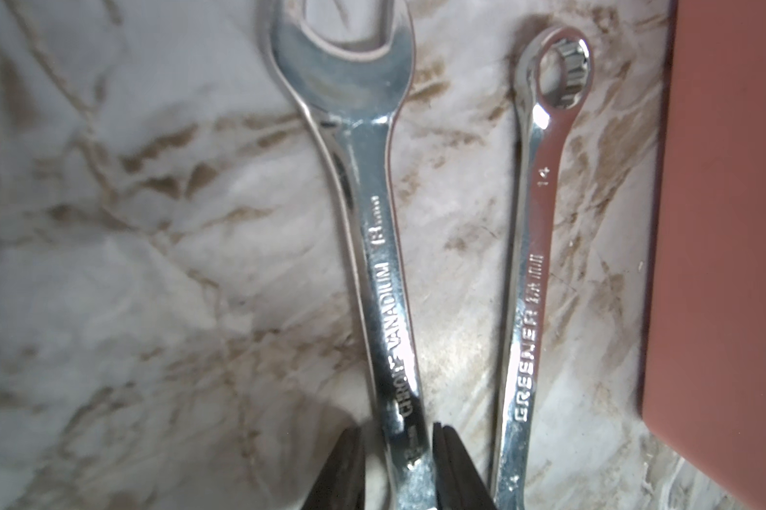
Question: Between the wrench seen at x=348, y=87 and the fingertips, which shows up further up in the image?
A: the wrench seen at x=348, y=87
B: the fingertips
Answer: A

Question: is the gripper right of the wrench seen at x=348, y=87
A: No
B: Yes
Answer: B

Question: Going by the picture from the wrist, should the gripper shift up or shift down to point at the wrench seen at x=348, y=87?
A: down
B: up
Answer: B

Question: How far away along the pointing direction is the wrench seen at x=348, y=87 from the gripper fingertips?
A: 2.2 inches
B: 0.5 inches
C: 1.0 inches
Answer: C

